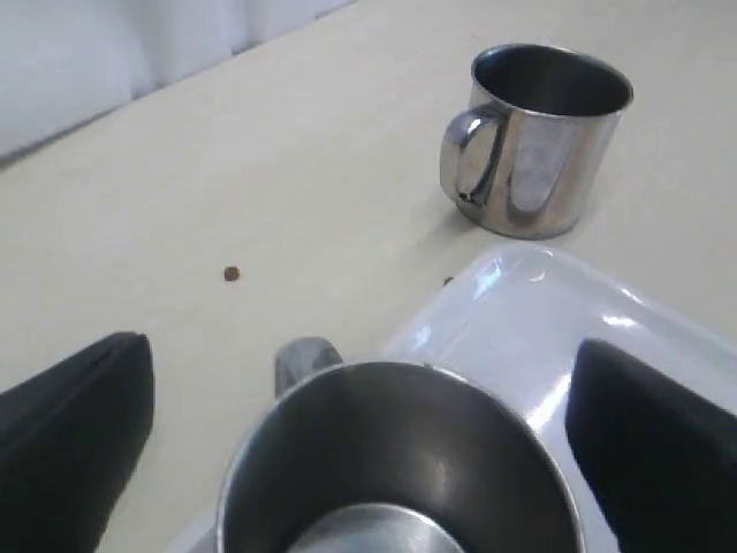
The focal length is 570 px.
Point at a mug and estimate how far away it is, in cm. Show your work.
Pixel: (521, 154)
Edges: (487, 229), (566, 49)
Apparent size = √((566 - 487)² + (229 - 49)²) = 197 px
Real size ≈ 10.1 cm
Depth = focal length · real size / apparent size = 570 · 10.1 / 197 = 29.2 cm
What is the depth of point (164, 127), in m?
0.364
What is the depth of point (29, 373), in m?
0.230
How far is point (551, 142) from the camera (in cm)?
26.8
